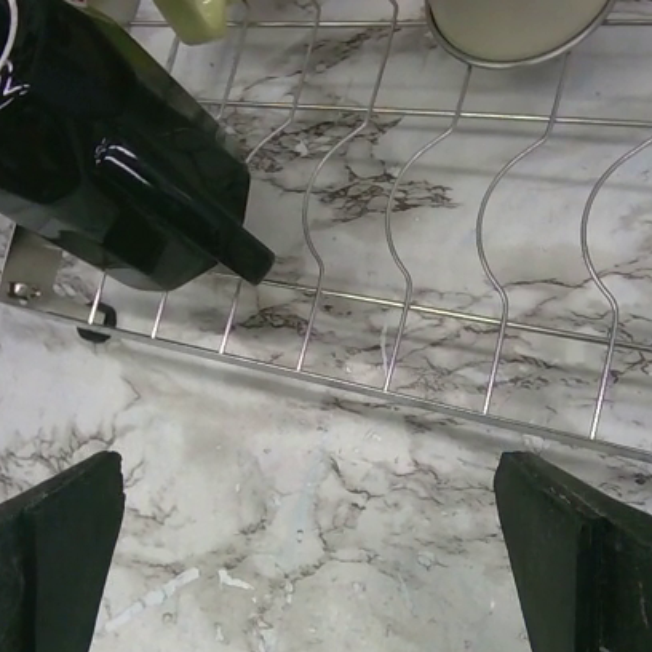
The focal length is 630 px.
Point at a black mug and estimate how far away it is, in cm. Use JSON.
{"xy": [96, 160], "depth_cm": 20.3}
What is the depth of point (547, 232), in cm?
27.9
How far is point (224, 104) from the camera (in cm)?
35.3
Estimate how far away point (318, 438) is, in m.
0.30
